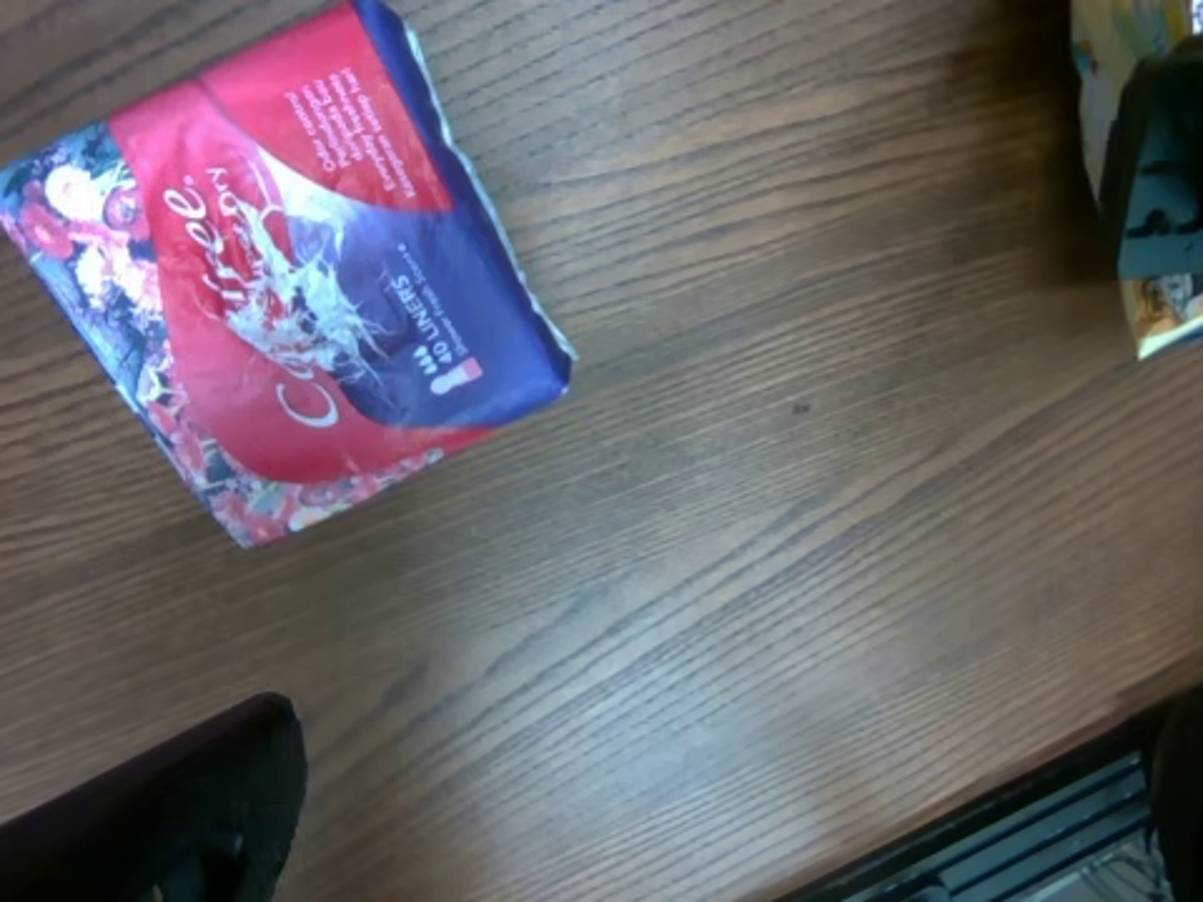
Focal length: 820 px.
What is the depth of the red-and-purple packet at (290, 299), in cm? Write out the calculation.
True span ≈ 12.6 cm
Edges: (182, 83), (384, 487)
Span in pixels = √((384 − 182)² + (487 − 83)²) = 452 px
Depth = focal length × true span / span in pixels = 820 × 12.6 / 452 = 22.9 cm
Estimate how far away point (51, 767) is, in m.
0.310
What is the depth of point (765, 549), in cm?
36.5
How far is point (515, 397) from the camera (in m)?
0.265
